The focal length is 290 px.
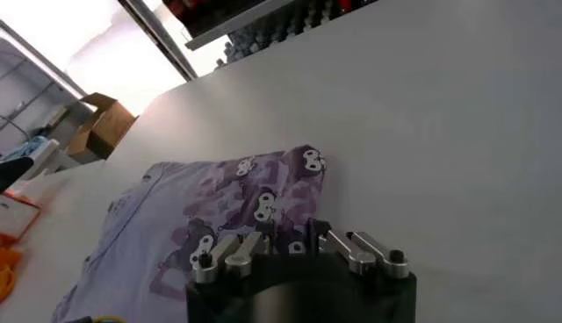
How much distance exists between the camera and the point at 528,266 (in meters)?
0.154

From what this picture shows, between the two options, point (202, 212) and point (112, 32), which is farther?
point (112, 32)

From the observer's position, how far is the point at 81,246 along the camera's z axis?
1.415 ft

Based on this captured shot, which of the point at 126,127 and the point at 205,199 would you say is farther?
the point at 126,127

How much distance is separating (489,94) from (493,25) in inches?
3.74

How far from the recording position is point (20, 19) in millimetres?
2104

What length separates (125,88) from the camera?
8.036 ft

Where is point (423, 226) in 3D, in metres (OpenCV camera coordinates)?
(0.094, 0.042, 0.196)

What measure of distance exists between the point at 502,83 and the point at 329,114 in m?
0.153

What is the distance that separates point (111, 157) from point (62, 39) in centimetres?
225.0

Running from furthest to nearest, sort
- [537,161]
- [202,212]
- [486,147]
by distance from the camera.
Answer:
[202,212] → [486,147] → [537,161]

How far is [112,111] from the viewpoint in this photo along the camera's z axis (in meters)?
2.359

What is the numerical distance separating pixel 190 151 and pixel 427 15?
1.165 ft

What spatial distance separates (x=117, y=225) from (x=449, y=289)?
33.1 cm

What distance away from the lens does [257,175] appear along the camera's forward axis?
0.848ft

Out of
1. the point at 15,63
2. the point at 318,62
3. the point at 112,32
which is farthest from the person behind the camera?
the point at 15,63

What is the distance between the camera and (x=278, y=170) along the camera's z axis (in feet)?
0.820

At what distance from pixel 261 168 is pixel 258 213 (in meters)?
0.045

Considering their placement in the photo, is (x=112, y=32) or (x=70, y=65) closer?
(x=112, y=32)

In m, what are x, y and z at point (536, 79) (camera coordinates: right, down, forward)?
(0.190, -0.064, 0.217)

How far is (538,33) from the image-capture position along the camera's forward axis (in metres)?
0.241

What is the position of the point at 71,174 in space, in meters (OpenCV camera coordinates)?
(-0.485, 0.021, 0.657)

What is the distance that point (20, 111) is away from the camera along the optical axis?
2360mm
